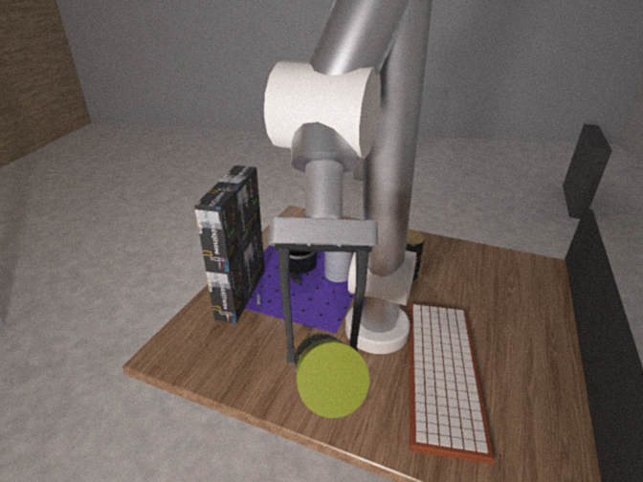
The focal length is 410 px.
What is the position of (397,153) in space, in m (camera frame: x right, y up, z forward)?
(0.108, 0.124, 0.587)

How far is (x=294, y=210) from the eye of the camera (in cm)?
137.7

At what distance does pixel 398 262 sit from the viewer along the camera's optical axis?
2.471ft

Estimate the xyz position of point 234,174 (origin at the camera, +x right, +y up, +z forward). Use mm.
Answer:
(-187, 143, 896)

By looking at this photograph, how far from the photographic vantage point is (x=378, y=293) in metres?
0.79

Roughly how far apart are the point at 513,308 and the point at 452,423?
0.39m

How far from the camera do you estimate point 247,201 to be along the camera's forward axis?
2.948 ft

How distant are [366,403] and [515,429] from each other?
254 mm

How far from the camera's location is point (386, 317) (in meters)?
0.83

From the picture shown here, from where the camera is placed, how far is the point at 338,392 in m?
0.34

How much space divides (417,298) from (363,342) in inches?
8.86

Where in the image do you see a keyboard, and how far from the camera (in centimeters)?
(445, 386), 76.7 centimeters

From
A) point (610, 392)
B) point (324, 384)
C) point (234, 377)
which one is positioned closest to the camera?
point (324, 384)

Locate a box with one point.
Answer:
(232,241)

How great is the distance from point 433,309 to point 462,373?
0.18m

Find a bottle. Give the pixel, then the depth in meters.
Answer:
(330, 376), 0.342 meters

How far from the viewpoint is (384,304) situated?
813mm

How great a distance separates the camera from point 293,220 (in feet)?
1.52

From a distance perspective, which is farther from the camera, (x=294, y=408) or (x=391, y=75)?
(x=294, y=408)

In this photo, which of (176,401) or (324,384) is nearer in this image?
(324,384)
